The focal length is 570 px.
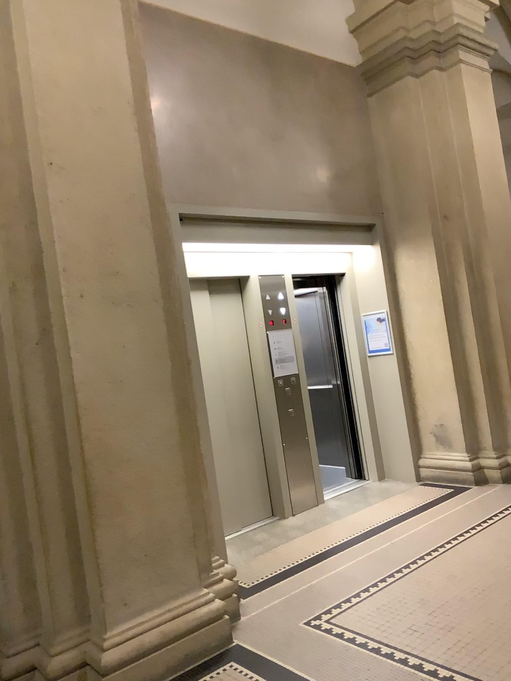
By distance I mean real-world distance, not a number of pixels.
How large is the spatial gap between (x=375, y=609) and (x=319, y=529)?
1.47 m

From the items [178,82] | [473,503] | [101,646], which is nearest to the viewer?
[101,646]

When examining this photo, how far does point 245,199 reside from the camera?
15.4 ft

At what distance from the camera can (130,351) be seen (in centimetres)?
293

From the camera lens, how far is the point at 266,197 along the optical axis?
15.9ft

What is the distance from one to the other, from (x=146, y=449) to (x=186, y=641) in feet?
3.19

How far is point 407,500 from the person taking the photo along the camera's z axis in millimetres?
4992

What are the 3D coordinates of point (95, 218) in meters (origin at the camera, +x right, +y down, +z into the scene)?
(-0.81, -0.59, 2.89)

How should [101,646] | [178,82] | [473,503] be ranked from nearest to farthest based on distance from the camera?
[101,646], [178,82], [473,503]

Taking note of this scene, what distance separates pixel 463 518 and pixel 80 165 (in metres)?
3.67

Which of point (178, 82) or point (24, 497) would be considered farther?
point (178, 82)

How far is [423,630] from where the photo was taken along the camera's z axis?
2824 millimetres

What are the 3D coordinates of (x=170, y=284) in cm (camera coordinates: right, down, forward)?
(-49, -28, 329)

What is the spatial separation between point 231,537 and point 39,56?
362cm

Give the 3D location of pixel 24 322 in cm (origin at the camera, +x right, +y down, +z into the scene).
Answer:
(-116, -6, 285)

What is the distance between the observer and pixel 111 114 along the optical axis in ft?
9.94

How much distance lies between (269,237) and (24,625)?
3345mm

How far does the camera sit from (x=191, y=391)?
344 centimetres

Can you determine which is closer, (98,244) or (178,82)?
(98,244)

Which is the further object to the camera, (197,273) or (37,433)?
(197,273)

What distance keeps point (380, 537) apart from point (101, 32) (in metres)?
3.78

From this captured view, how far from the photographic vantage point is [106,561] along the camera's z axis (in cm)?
276

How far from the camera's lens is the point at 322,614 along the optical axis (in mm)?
3119
